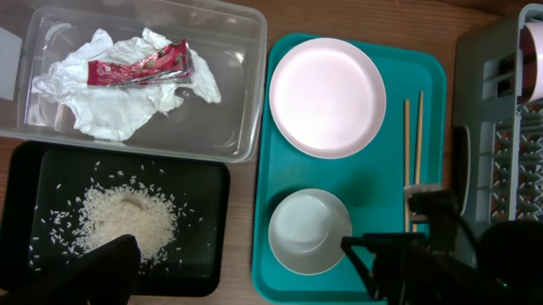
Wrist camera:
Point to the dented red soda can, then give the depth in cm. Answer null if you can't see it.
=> null
How far is pixel x=310, y=144 away from pixel x=226, y=147 in cm?
=> Approximately 13.0 centimeters
In this picture, how far from the camera is pixel x=217, y=197 in cm?
=> Approximately 41.2 centimeters
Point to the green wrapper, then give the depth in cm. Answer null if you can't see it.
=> null
How far does the red wrapper lie from the point of view of this shot in cm? Answer null if you can't see it.
=> Approximately 35.9 centimeters
